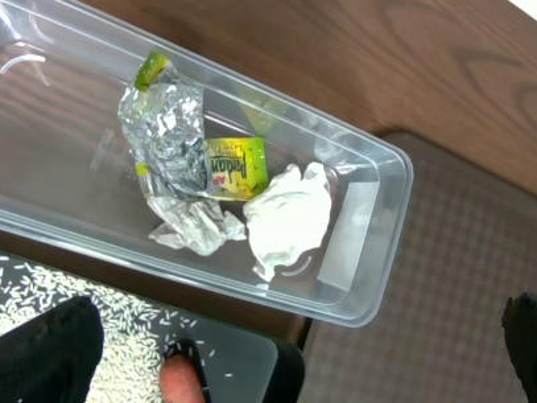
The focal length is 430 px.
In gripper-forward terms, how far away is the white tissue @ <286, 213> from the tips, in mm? 228 millimetres
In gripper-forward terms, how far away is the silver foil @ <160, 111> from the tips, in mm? 191 millimetres
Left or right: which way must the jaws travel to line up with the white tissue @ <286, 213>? left
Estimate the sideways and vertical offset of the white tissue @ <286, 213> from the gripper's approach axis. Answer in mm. 11 millimetres left; 117 millimetres down
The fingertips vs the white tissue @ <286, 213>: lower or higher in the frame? lower
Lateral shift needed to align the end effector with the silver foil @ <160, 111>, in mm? 89 millimetres left
